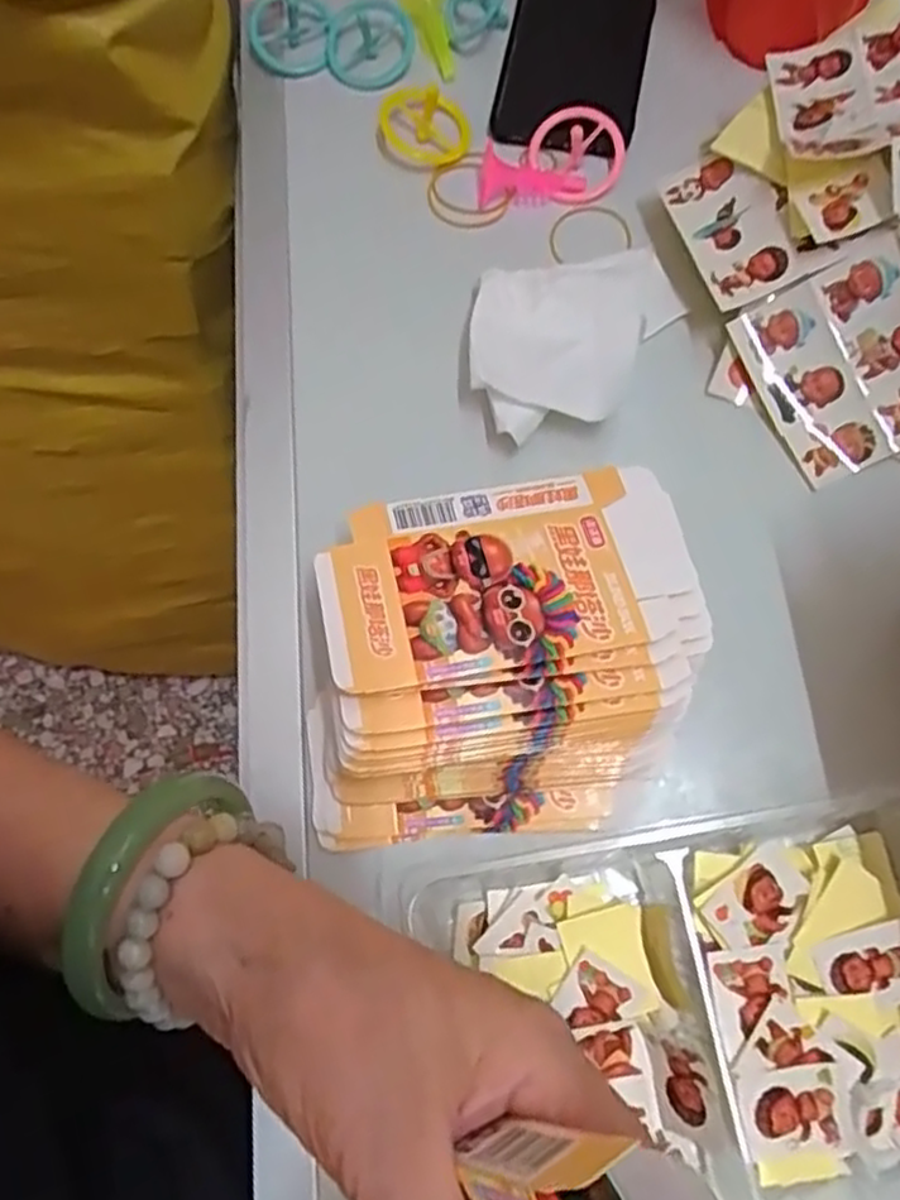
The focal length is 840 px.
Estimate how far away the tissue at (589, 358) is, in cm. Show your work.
Opposite edges: (469, 317), (685, 316)
Real size ~ 10.3 cm
Size in pixels = sqrt((685 - 469)**2 + (317 - 316)**2) = 216 px
Distance = focal length * real size / size in pixels = 840 * 10.3 / 216 = 40.1 cm
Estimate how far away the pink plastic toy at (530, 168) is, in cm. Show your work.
Opposite edges: (481, 161), (625, 152)
Real size ~ 7.5 cm
Size in pixels = sqrt((625 - 481)**2 + (161 - 152)**2) = 144 px
Distance = focal length * real size / size in pixels = 840 * 7.5 / 144 = 43.8 cm
